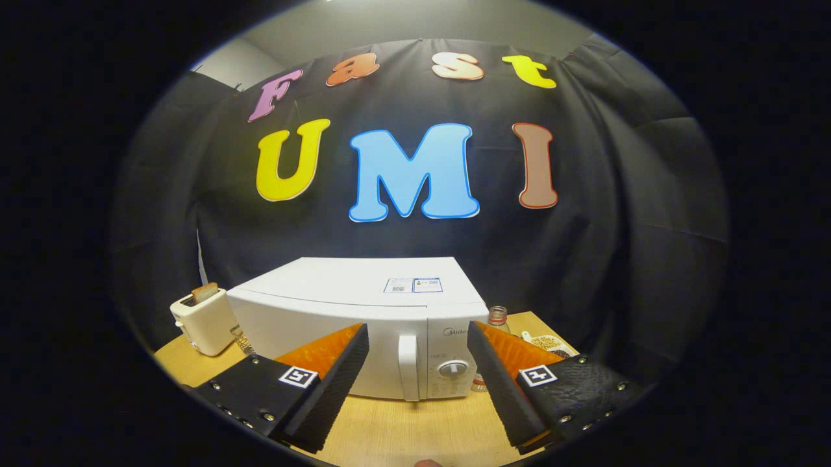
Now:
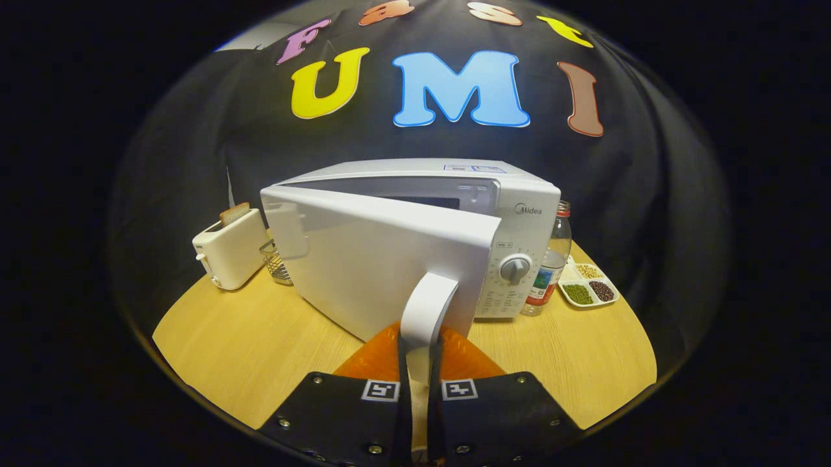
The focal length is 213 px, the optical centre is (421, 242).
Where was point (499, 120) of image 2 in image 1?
[449, 212]
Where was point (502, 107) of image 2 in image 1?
[452, 197]
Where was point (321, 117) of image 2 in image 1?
[283, 202]
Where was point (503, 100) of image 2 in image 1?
[453, 188]
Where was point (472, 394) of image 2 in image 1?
on the gripper
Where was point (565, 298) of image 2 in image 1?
hidden
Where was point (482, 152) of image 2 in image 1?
[435, 243]
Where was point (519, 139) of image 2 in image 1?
[470, 227]
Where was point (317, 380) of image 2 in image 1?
on the gripper
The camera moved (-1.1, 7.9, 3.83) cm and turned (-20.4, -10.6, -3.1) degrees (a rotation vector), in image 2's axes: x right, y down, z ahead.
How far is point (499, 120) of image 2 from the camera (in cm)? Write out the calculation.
In image 1: (449, 212)
Lens distortion: too large to triangulate
Depth by eye ≈ 43.4 cm
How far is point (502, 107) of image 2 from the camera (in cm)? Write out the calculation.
In image 1: (452, 197)
Lens distortion: too large to triangulate
Depth by eye ≈ 41.1 cm
